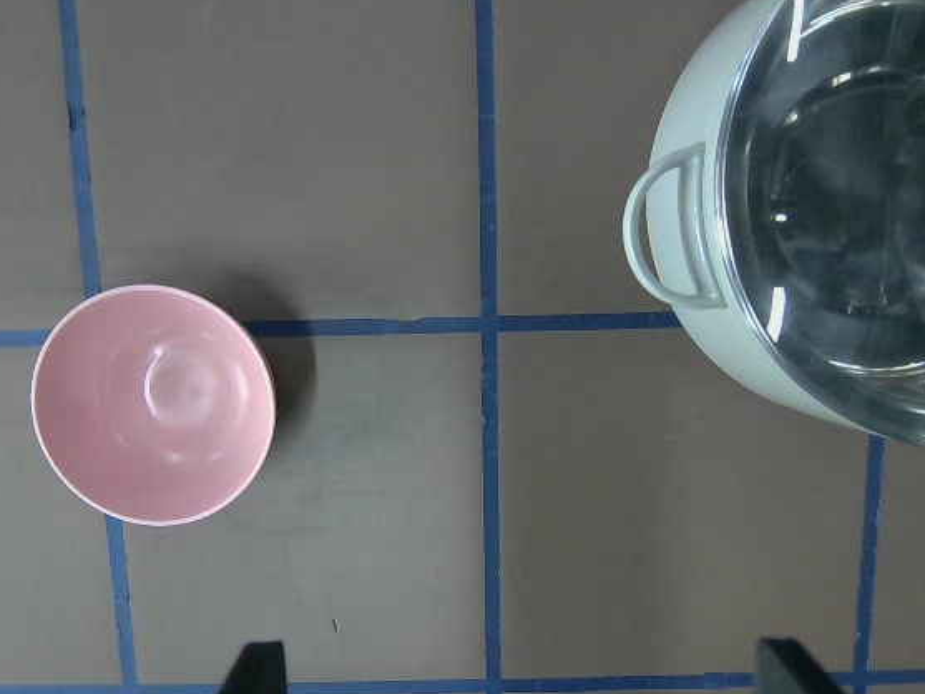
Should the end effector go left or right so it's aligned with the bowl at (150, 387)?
left

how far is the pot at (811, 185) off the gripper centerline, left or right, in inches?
right by 6.9 in

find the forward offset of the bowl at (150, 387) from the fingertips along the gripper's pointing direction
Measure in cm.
31.2 cm

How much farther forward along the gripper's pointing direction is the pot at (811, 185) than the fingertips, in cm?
26.2 cm

